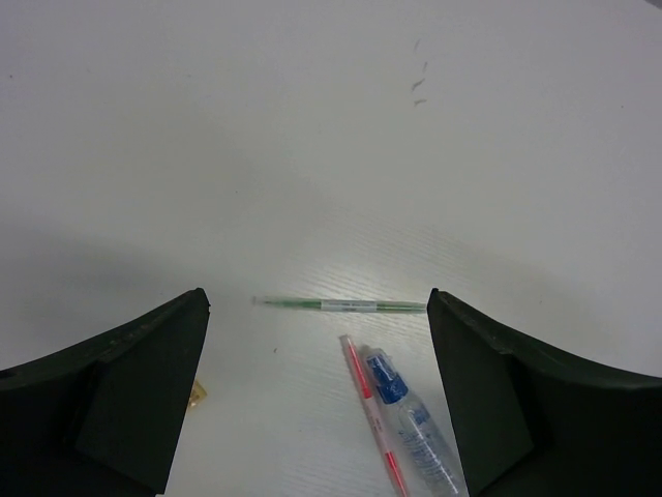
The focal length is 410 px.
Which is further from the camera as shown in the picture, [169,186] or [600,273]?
[600,273]

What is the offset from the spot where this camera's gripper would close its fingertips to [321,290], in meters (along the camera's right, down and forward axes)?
(-0.005, 0.016, 0.191)

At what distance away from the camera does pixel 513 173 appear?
393 mm

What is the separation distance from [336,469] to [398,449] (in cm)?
5.5

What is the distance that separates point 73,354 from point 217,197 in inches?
9.98

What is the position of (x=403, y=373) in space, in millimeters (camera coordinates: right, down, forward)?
(59, 107, 348)

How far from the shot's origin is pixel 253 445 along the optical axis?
316 millimetres

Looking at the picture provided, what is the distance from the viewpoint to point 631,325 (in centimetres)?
40.5

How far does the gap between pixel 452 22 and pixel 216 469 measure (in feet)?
1.486

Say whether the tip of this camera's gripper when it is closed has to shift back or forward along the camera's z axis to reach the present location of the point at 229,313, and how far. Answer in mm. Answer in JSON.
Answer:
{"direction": "forward", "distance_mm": 173}

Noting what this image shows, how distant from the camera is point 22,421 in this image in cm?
6.2

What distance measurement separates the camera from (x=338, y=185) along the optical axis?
13.91 inches

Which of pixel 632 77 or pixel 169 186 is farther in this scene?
pixel 632 77

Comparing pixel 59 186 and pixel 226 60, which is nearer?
pixel 59 186

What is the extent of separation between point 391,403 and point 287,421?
0.085 metres

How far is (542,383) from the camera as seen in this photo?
0.070 meters

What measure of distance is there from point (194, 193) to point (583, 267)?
373 mm

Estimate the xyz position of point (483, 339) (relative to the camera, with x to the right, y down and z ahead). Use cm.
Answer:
(3.5, 2.2, 9.6)

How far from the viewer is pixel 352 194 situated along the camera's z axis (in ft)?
1.166

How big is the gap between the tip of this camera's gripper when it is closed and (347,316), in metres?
0.198

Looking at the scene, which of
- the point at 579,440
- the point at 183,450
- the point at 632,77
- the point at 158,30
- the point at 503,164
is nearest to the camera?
the point at 579,440

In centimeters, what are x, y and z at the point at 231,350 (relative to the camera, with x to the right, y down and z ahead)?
(-8.2, 8.0, 32.0)

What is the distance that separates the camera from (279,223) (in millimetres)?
339

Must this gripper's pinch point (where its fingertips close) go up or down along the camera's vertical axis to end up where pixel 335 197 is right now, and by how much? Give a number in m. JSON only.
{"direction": "up", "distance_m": 0.063}

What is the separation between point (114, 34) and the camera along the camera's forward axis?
327 millimetres

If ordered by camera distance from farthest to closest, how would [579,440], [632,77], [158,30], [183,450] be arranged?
[632,77] > [158,30] > [183,450] > [579,440]

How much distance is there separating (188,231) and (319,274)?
0.363ft
